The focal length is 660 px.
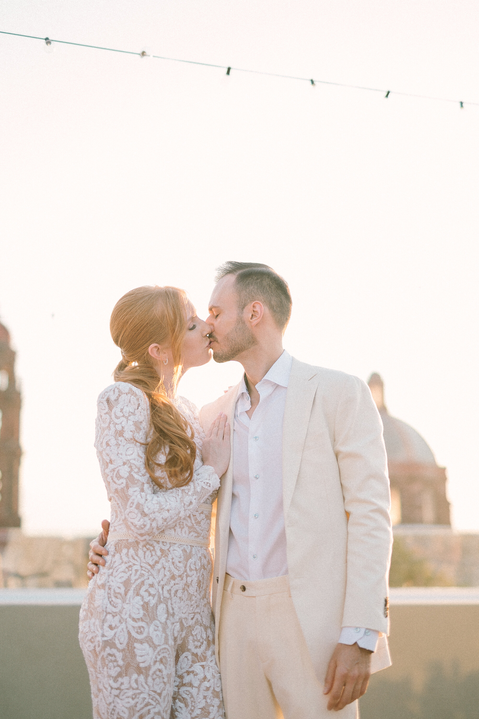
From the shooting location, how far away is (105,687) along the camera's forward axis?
1.90m

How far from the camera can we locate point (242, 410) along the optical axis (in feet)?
7.92

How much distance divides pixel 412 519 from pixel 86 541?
17608 millimetres

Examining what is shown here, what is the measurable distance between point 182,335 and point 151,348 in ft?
0.40

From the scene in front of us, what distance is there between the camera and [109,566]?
204cm

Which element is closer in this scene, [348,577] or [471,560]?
[348,577]

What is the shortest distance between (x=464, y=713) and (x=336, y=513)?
1655 millimetres

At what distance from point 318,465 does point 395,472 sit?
35.2 m

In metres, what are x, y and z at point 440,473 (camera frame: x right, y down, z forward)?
(11.15, 6.35, 36.72)

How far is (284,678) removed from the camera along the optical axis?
1995 mm

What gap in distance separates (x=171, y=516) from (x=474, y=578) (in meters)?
32.6

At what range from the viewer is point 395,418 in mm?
36719

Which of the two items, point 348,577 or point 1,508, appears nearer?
point 348,577

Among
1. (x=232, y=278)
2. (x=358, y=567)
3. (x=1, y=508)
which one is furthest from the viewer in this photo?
(x=1, y=508)

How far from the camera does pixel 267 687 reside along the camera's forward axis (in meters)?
2.04

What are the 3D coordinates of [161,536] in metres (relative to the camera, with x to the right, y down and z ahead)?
(-0.24, 0.55, 2.06)

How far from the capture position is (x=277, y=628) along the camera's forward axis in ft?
6.64

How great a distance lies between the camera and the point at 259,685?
2031mm

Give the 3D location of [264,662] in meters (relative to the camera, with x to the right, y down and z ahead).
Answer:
(0.08, 0.94, 2.04)

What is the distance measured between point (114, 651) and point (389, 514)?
2.99 ft

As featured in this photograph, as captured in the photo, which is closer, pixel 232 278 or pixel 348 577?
pixel 348 577

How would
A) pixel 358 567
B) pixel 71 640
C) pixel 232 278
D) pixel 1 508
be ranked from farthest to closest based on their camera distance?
pixel 1 508 > pixel 71 640 > pixel 232 278 > pixel 358 567

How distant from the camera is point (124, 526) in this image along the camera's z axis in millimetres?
2068
